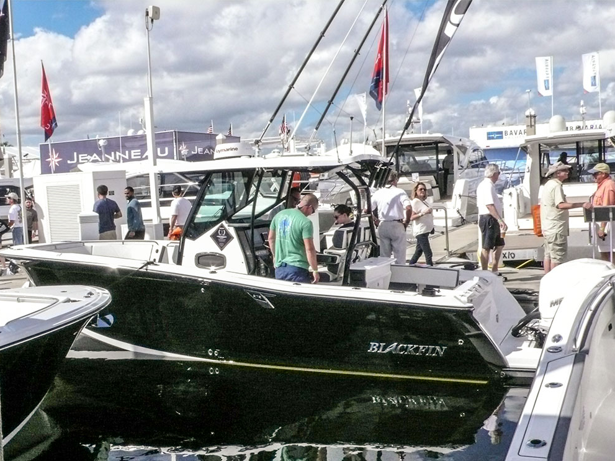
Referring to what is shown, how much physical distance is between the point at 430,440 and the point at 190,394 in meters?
2.35

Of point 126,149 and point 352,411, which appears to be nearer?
point 352,411

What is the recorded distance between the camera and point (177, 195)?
12317mm

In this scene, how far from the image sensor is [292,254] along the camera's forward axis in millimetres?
7180

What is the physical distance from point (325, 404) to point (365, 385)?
0.56 metres

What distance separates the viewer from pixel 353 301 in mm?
6461

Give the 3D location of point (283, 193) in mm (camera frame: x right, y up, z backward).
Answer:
(-272, 412, -8132)

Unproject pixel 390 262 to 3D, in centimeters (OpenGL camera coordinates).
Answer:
(91, -35, -790)

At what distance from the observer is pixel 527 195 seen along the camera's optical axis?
47.2ft

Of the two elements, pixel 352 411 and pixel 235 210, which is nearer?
pixel 352 411

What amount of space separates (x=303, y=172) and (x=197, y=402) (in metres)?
2.72

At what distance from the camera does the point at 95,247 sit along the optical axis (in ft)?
29.8

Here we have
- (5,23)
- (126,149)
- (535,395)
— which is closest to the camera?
(535,395)

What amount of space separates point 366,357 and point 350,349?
0.53ft

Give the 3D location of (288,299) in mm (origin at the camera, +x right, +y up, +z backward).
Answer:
(-171, -640, -6660)

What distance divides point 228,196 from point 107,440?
3012 millimetres

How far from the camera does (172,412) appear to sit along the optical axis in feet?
20.6

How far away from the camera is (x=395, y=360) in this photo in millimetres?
6638

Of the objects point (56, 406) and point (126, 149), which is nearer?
point (56, 406)

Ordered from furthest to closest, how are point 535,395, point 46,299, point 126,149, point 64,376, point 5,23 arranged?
point 126,149 > point 5,23 > point 64,376 > point 46,299 > point 535,395

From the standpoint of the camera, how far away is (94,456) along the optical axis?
5389 millimetres

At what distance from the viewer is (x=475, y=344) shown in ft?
20.7

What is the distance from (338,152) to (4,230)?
966 cm
